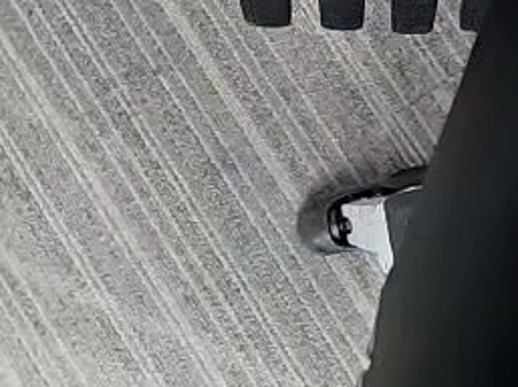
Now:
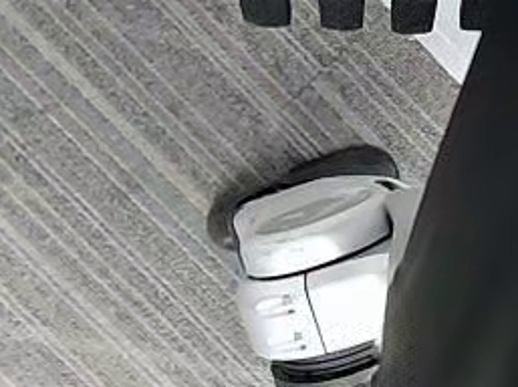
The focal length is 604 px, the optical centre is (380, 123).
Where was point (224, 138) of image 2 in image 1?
[330, 132]
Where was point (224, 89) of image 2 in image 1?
[340, 82]
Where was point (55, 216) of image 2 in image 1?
[144, 181]
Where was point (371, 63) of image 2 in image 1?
hidden
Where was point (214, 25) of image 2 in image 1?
hidden
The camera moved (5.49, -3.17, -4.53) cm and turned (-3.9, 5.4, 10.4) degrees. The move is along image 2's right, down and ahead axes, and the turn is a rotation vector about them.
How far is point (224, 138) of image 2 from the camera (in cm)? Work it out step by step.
Match in image 1: (330, 132)
Lens distortion: small
With the camera's turn undone = (330, 132) rotated by (3.9, -5.4, -10.4) degrees = (271, 105)
Parallax in x = 271 - 224 = 47 px
Pixels from centre = 271 - 380 = -109 px
Depth = (focal length * move right - pixels from centre * move ahead) / parallax = (604 * 5.49 - (-109) * (-4.53)) / 47 = (3315.96 - 493.77) / 47 = 2822.19 / 47 = 60.0 cm
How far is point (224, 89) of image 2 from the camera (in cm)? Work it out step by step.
Match in image 1: (340, 82)
Lens distortion: small
With the camera's turn undone = (340, 82) rotated by (3.9, -5.4, -10.4) degrees = (271, 53)
Parallax in x = 271 - 224 = 47 px
Pixels from centre = 271 - 380 = -109 px
Depth = (focal length * move right - pixels from centre * move ahead) / parallax = (604 * 5.49 - (-109) * (-4.53)) / 47 = (3315.96 - 493.77) / 47 = 2822.19 / 47 = 60.0 cm
